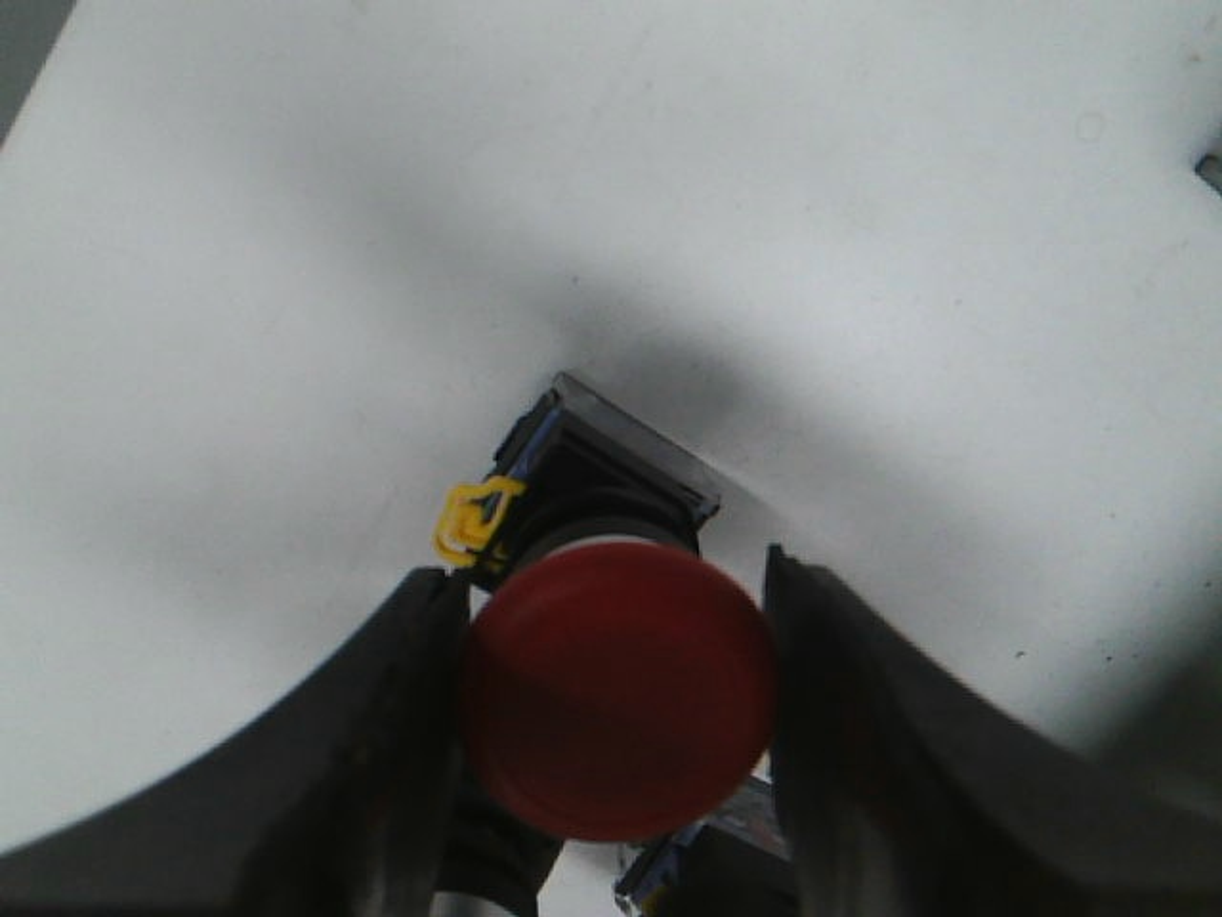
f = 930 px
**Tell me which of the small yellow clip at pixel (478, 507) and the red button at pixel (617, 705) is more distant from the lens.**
the small yellow clip

